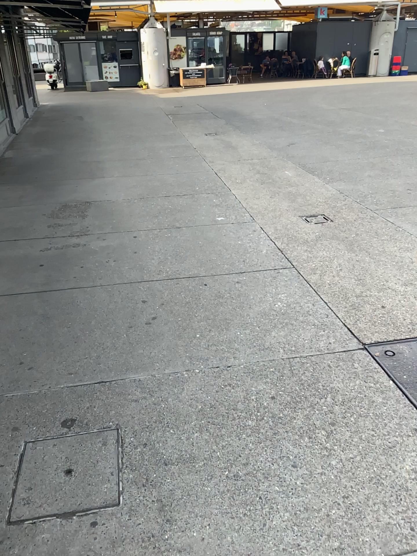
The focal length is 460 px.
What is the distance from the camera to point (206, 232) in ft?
14.4

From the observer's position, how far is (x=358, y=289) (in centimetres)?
331

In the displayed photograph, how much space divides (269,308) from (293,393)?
85 centimetres

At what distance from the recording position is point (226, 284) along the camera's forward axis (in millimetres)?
3402

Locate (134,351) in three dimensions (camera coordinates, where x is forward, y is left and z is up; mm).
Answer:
(2639, 416, -456)

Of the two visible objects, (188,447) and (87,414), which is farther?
(87,414)

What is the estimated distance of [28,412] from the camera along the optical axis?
219cm

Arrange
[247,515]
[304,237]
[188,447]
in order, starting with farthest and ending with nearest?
[304,237], [188,447], [247,515]

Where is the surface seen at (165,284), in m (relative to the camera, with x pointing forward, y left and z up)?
(3.41, 0.31, -0.09)

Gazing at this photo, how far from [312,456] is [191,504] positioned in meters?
0.55

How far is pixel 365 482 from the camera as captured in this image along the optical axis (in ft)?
5.92

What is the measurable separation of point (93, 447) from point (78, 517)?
33cm

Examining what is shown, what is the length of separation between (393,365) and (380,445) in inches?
23.8

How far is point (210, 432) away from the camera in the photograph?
2061mm

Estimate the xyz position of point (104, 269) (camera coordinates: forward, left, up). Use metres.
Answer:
(3.68, 0.82, 0.02)

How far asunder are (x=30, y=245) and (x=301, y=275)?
7.98 feet

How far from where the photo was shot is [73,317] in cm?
300

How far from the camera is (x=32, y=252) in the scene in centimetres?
405

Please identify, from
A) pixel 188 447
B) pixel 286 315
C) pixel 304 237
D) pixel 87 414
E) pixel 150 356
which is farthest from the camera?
pixel 304 237

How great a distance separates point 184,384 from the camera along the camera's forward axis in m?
2.37

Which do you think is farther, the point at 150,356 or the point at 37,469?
the point at 150,356

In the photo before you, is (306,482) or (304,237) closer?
(306,482)

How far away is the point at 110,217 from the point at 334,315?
9.03ft
